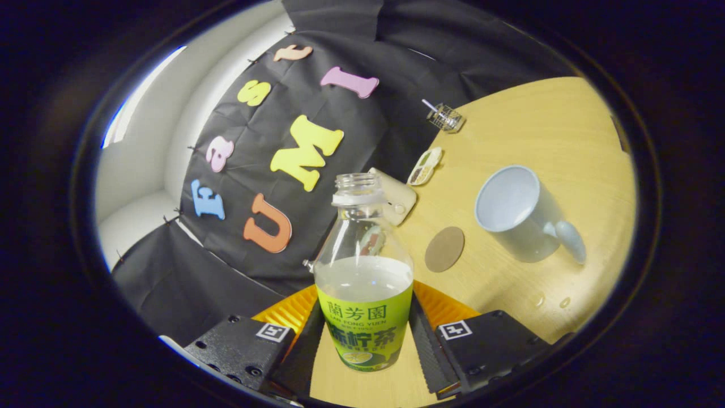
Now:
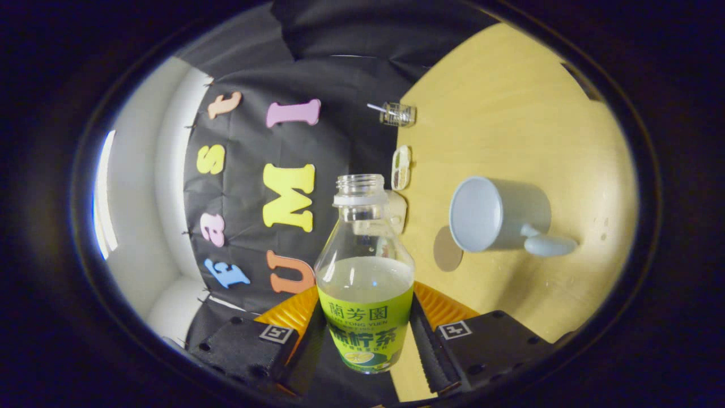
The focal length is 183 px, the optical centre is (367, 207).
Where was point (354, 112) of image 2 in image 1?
[404, 103]
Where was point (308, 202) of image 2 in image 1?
[321, 163]
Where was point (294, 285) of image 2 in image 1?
[267, 239]
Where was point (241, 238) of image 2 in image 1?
[240, 172]
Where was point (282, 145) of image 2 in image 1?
[324, 105]
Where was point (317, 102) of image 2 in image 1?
[376, 81]
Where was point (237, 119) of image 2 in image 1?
[296, 68]
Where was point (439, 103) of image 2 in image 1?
[488, 123]
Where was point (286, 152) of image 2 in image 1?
[324, 112]
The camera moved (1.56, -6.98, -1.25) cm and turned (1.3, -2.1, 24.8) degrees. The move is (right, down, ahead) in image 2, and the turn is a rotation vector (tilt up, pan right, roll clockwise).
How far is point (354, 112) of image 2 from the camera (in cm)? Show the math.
Same point in image 1: (404, 103)
Lens distortion: too large to triangulate
Depth ≈ 71.6 cm
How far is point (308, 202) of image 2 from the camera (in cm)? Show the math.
Same point in image 1: (321, 163)
Lens distortion: too large to triangulate
Depth ≈ 81.8 cm
